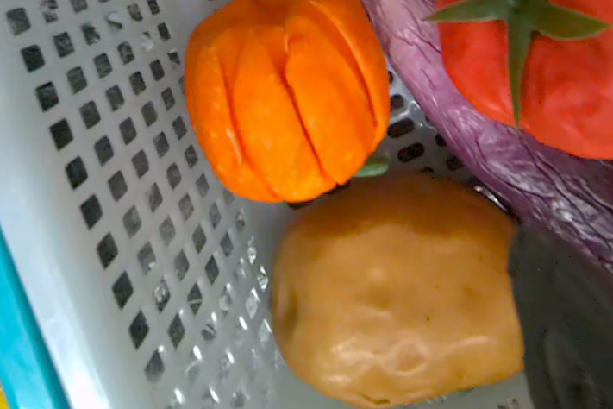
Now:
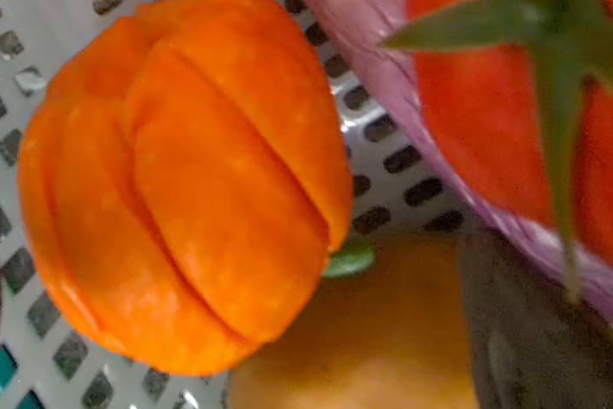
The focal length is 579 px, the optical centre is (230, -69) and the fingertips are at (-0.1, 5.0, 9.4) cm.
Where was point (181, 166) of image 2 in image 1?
[312, 68]
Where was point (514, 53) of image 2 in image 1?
[498, 23]
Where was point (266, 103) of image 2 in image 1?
[359, 44]
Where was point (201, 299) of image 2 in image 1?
[311, 145]
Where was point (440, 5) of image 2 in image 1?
out of view
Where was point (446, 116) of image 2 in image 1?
[457, 58]
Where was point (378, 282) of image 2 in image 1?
[387, 185]
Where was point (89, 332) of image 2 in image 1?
[229, 167]
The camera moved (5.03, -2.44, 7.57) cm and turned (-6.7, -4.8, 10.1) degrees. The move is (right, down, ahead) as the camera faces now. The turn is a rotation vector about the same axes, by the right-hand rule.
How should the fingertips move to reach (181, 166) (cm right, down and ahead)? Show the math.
Same point in image 1: (312, 68)
Lens distortion: small
Corrected for the turn = (312, 68) rotated by (6.7, 4.8, -10.1) degrees = (377, -20)
Parallax in x = 377 - 181 = 196 px
Pixels from centre = 377 - 230 = 147 px
Depth = (focal length * move right - pixels from centre * move ahead) / parallax = (579 * 5.03 - 147 * 7.57) / 196 = (2912.37 - 1112.79) / 196 = 1799.58 / 196 = 9.2 cm
Right of the camera ≈ -0.8 cm
Down from the camera ≈ 3.5 cm
Offset = (right, down, depth) - fingertips = (-0.8, 3.5, 9.2) - (-0.1, 5.0, 9.4) = (-0.7, -1.5, -0.2) cm
Is that point where the fingertips would close? maybe
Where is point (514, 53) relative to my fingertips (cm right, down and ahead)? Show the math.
Same point in image 1: (498, 23)
Lens distortion: small
Corrected for the turn = (498, 23) rotated by (6.7, 4.8, -10.1) degrees = (564, -97)
Parallax in y = -97 - 53 = -150 px
Pixels from centre = -97 - (-69) = -28 px
Depth = (focal length * move down - pixels from centre * move ahead) / parallax = (579 * (-2.44) - (-28) * 7.57) / (-150) = (-1412.76 - (-211.96)) / (-150) = -1200.8 / (-150) = 8.0 cm
Right of the camera = (x - centre x) * depth / focal length = (514 - 230) * 8.0 / 579 = 3.9 cm
Down from the camera = (y - centre y) * depth / focal length = (53 - (-69)) * 8.0 / 579 = 1.7 cm
Offset = (right, down, depth) - fingertips = (3.9, 1.7, 8.0) - (-0.1, 5.0, 9.4) = (4.0, -3.3, -1.4) cm
Is that point where the fingertips would close? no
